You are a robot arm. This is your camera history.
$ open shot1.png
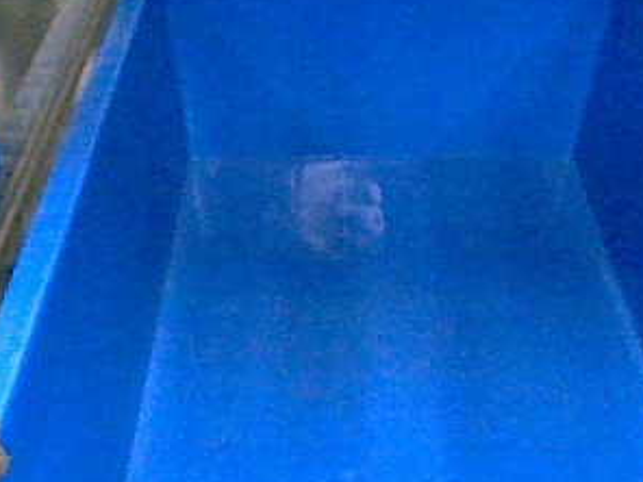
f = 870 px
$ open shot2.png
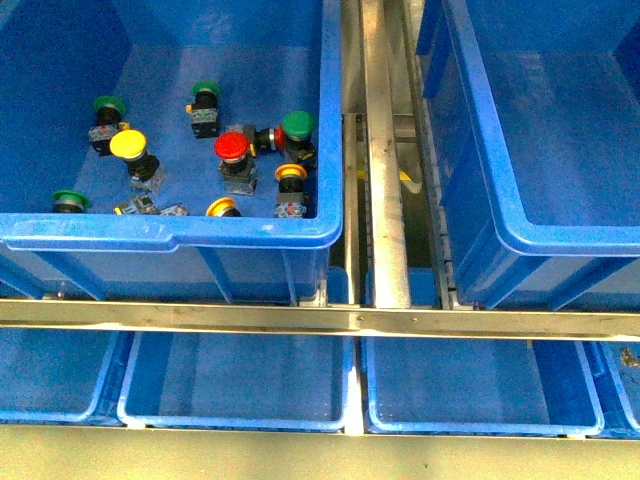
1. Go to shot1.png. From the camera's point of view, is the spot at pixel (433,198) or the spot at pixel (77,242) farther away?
The spot at pixel (433,198).
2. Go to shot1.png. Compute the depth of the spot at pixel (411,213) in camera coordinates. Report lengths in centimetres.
About 68.2cm.
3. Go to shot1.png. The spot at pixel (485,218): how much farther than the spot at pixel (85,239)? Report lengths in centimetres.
About 23.5cm.
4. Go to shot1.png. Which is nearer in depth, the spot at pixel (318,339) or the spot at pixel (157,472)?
The spot at pixel (157,472).
